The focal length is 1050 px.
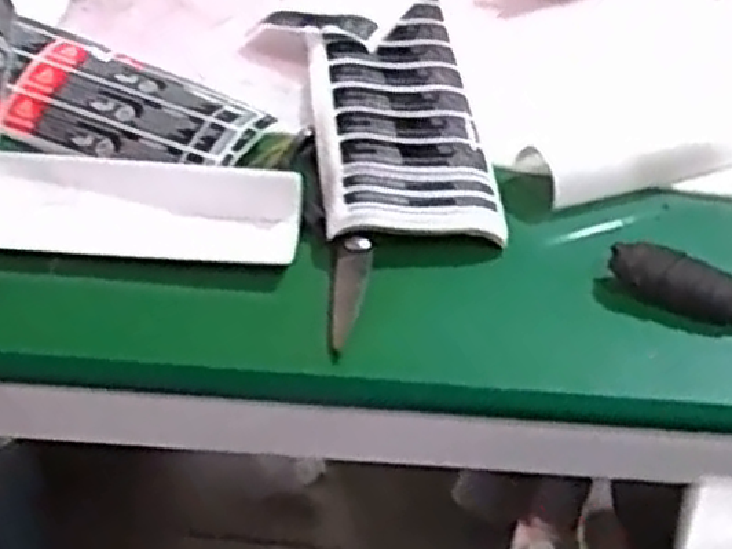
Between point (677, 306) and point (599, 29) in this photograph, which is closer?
point (677, 306)

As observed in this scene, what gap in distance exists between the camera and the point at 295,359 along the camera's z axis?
19.23 inches

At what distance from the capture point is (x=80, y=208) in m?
0.557

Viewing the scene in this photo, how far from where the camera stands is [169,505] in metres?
1.319

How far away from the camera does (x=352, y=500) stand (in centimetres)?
137.9

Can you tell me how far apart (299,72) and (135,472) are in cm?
76.6

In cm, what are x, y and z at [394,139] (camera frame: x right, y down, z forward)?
(1.6, -7.6, 59.2)

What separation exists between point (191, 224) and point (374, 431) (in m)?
0.148

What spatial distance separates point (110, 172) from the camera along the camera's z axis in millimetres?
573

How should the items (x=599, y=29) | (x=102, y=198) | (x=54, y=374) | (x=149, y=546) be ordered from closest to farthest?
(x=54, y=374) < (x=102, y=198) < (x=599, y=29) < (x=149, y=546)

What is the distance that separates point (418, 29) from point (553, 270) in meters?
0.222

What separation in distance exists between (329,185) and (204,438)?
0.484ft

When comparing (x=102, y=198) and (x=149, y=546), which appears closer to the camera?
(x=102, y=198)

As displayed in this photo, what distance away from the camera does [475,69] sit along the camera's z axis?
67.1 cm

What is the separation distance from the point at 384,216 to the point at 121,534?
0.875 meters

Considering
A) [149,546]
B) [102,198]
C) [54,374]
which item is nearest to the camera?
[54,374]

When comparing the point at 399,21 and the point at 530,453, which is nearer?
the point at 530,453

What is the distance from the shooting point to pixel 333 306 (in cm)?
51.1

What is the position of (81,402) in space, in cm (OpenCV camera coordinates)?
(-13.5, 6.1, 50.1)

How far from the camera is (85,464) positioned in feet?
4.152

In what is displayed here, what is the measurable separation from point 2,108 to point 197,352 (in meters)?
0.217

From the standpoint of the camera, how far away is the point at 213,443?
51.5 centimetres

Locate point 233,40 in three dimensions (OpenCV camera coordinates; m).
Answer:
(-0.087, -0.154, 0.691)
